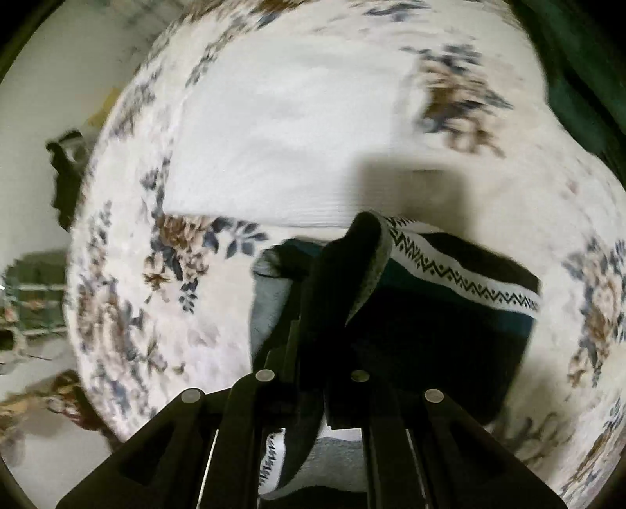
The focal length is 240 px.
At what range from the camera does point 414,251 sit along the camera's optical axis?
0.135 metres

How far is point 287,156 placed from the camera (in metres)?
0.165

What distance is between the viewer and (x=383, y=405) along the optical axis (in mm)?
62

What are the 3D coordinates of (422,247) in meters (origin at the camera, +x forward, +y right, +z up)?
(0.135, 0.069, 0.010)

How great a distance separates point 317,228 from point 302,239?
0.014 metres

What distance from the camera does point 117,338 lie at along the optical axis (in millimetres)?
313

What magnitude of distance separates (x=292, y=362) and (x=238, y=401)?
27mm

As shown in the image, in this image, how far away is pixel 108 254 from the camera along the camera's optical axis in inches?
12.75

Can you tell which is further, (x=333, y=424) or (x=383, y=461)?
(x=333, y=424)

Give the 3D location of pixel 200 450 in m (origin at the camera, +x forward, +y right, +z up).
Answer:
(0.048, -0.031, -0.053)

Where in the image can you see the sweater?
(450, 313)

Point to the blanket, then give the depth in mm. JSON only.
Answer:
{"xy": [273, 157], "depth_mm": 169}

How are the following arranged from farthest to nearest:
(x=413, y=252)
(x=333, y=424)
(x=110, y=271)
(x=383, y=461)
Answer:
(x=110, y=271) > (x=413, y=252) > (x=333, y=424) > (x=383, y=461)

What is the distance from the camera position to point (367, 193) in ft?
0.495

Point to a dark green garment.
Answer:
[578,78]

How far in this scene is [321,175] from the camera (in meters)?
0.158

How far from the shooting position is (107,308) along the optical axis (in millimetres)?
323

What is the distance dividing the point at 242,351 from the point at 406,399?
20.6cm

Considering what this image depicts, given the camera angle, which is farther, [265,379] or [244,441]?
[265,379]

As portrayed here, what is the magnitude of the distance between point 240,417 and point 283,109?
201 millimetres
